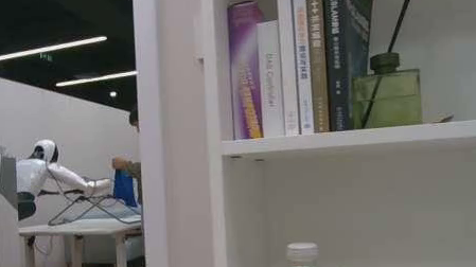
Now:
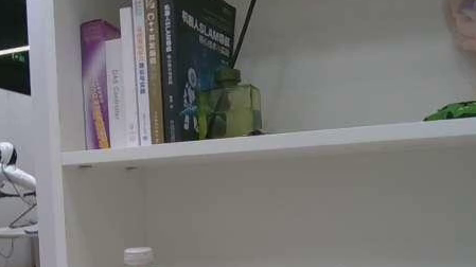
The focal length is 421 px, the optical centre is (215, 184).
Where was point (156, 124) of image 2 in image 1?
[320, 111]
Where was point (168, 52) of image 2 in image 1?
[334, 34]
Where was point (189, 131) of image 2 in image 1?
[351, 120]
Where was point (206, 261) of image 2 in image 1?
[335, 259]
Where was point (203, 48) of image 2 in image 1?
[353, 31]
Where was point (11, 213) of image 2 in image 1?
[51, 211]
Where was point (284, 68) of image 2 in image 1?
[428, 54]
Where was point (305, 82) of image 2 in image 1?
[452, 68]
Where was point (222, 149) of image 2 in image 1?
[415, 137]
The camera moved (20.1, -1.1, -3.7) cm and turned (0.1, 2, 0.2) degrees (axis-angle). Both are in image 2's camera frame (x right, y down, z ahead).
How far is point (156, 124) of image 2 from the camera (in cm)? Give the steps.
In image 1: (320, 111)
Lens distortion: small
Without the rotation = (320, 111) rotated by (-0.1, -2, -0.2) degrees = (304, 112)
Disparity in x = 304 - 156 = 148 px
Pixels from centre = 304 - 215 = 89 px
Depth = (focal length × move right - pixels from centre × move ahead) / disparity = (421 × 20.1 - 89 × (-3.7)) / 148 = (8462.1 - (-329.3)) / 148 = 8791.4 / 148 = 59.4 cm
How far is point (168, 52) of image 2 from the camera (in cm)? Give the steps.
In image 1: (334, 34)
Lens distortion: small
Without the rotation = (334, 34) rotated by (-0.1, -2, -0.2) degrees = (318, 36)
Disparity in x = 318 - 168 = 150 px
Pixels from centre = 318 - 215 = 103 px
Depth = (focal length × move right - pixels from centre × move ahead) / disparity = (421 × 20.1 - 103 × (-3.7)) / 150 = (8462.1 - (-381.1)) / 150 = 8843.2 / 150 = 59.0 cm
